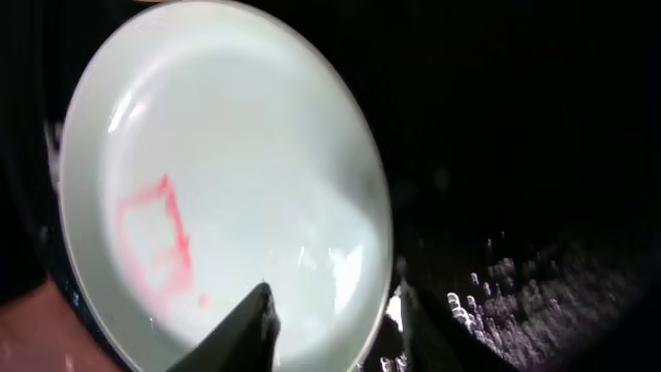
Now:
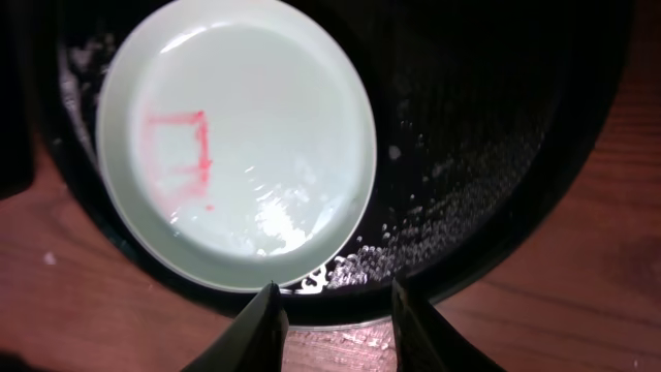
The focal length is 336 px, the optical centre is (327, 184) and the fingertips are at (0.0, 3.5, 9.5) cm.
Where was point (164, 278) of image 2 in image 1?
out of view
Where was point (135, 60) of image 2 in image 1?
[89, 137]
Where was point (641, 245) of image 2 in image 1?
out of view
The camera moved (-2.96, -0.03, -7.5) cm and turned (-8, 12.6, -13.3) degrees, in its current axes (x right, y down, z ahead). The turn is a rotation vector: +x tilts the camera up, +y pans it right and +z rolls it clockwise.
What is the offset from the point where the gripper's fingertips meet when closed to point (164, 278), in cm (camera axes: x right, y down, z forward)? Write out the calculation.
In image 1: out of view, so can't triangulate
Depth by eye ≈ 24.4 cm
Right of the camera = (x - centre x) * depth / focal length = (164 - 327) * 24.4 / 336 = -11.8 cm
Down from the camera = (y - centre y) * depth / focal length = (278 - 184) * 24.4 / 336 = 6.8 cm
Offset = (right, down, depth) - fingertips = (-11.8, 6.8, 24.4) - (0.0, 3.5, 9.5) = (-11.8, 3.3, 14.9) cm
Would closing now pinch that exact spot? no
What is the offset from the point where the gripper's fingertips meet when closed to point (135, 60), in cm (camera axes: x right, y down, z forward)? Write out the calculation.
In image 1: (89, 137)
Lens distortion: small
Corrected for the turn = (89, 137) rotated by (8, -12.6, 13.3) degrees = (-31, -7)
Disparity in x = -31 - 135 = -166 px
Pixels from centre = -31 - 327 = -358 px
Depth = (focal length * move right - pixels from centre * move ahead) / disparity = (336 * (-2.96) - (-358) * (-7.5)) / (-166) = (-994.56 - 2685) / (-166) = -3679.56 / (-166) = 22.2 cm
Right of the camera ≈ -12.8 cm
Down from the camera ≈ -8.3 cm
Offset = (right, down, depth) - fingertips = (-12.8, -8.3, 22.2) - (0.0, 3.5, 9.5) = (-12.8, -11.8, 12.7) cm
Would closing now pinch that exact spot? no
